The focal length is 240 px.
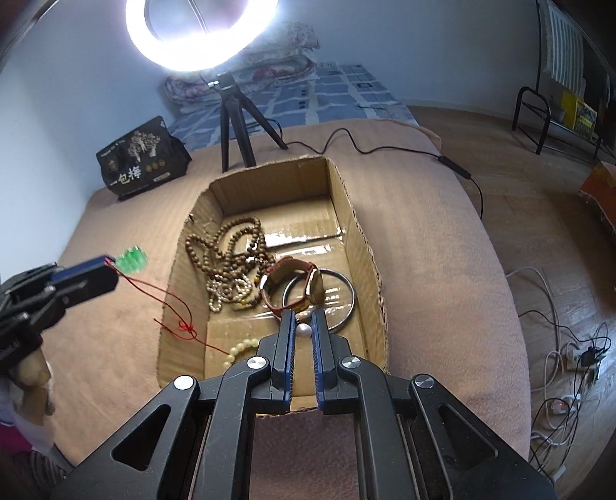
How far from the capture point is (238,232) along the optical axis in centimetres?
28.9

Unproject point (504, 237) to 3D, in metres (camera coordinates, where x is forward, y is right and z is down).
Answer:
(0.573, 0.669, -0.062)

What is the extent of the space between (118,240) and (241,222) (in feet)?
1.016

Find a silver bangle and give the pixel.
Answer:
(343, 304)

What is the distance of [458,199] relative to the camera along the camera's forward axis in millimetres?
283

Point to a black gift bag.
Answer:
(143,158)

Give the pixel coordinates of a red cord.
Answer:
[181,308]

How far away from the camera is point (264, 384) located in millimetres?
73

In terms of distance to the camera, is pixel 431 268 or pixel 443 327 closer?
pixel 443 327

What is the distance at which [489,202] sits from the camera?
0.667m

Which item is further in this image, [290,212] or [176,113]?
[176,113]

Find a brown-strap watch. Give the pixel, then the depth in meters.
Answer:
(297, 281), 0.241 meters

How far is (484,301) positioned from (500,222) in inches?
26.46

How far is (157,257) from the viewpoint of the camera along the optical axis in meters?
0.318

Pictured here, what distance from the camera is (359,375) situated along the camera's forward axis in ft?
0.235

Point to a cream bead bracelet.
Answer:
[241,348]

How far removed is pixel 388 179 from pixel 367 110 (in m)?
0.338

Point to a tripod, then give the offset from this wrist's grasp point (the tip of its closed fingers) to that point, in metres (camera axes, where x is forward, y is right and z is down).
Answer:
(238, 123), offset (0.185, -0.100, -0.240)

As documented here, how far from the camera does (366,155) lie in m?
0.370

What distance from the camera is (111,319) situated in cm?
26.3

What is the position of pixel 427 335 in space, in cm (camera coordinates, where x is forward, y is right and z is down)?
(18.7, 11.5, 7.4)

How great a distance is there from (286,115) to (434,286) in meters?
0.595

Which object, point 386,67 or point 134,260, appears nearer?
point 134,260
